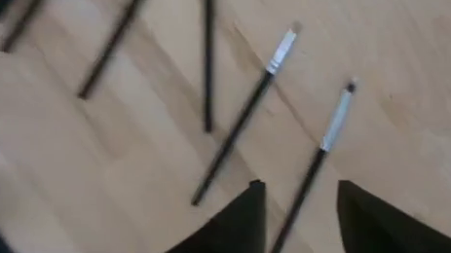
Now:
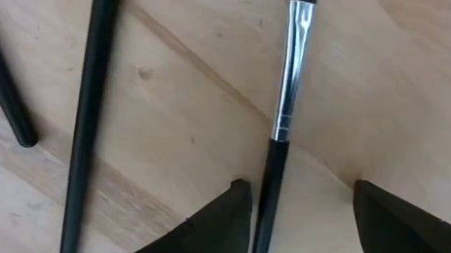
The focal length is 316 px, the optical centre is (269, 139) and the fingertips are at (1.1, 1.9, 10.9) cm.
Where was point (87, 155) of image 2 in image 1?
[230, 143]
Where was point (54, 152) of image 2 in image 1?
[215, 139]
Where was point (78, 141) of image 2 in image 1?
[229, 135]
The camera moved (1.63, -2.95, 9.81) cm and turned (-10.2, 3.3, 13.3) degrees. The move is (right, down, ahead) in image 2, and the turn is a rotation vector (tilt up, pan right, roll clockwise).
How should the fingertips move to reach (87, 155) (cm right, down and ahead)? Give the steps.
Match in image 1: (230, 143)
Lens distortion: small
Without the rotation = (230, 143) rotated by (10.2, -3.3, -13.3) degrees = (206, 98)
Shift in x = 206 − 87 = 119 px
Pixels from centre = 206 − 269 = -63 px
Depth = (focal length × move right − pixels from centre × move ahead) / shift = (316 × 1.63 − (-63) × 9.81) / 119 = (515.08 − (-618.03)) / 119 = 1133.11 / 119 = 9.5 cm
Right of the camera = (x − centre x) × depth / focal length = (87 − 269) × 9.5 / 316 = -5.5 cm
Down from the camera = (y − centre y) × depth / focal length = (155 − 139) × 9.5 / 316 = 0.5 cm
From the fingertips = (right, down, depth) − fingertips = (-5.5, 0.5, 9.5) − (1.1, 1.9, 10.9) = (-6.6, -1.4, -1.4) cm
Is that point where the fingertips would close? no
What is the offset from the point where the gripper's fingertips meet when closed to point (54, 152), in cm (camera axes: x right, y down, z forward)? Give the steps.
Match in image 1: (215, 139)
Lens distortion: small
Without the rotation = (215, 139) rotated by (10.2, -3.3, -13.3) degrees = (190, 97)
Shift in x = 190 − 54 = 136 px
Pixels from centre = 190 − 269 = -79 px
Depth = (focal length × move right − pixels from centre × move ahead) / shift = (316 × 1.63 − (-79) × 9.81) / 136 = (515.08 − (-774.99)) / 136 = 1290.07 / 136 = 9.5 cm
Right of the camera = (x − centre x) × depth / focal length = (54 − 269) × 9.5 / 316 = -6.5 cm
Down from the camera = (y − centre y) × depth / focal length = (152 − 139) × 9.5 / 316 = 0.4 cm
From the fingertips = (right, down, depth) − fingertips = (-6.5, 0.4, 9.5) − (1.1, 1.9, 10.9) = (-7.6, -1.5, -1.4) cm
Is that point where the fingertips would close? no
